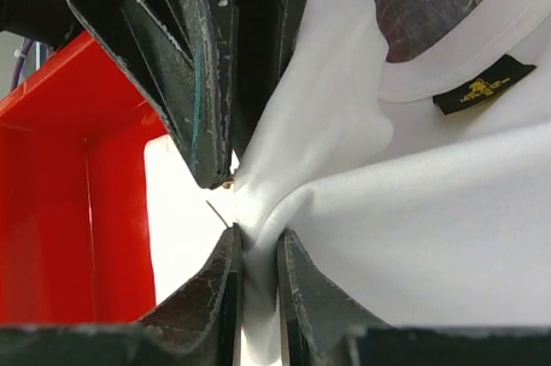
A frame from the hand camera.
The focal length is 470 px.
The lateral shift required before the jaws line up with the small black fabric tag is 4.4 inches to the right.
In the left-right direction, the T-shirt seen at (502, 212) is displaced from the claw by 3.7 inches to the right.
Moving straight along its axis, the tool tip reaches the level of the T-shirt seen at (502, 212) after 1.1 inches.
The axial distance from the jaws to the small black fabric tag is 3.7 inches.
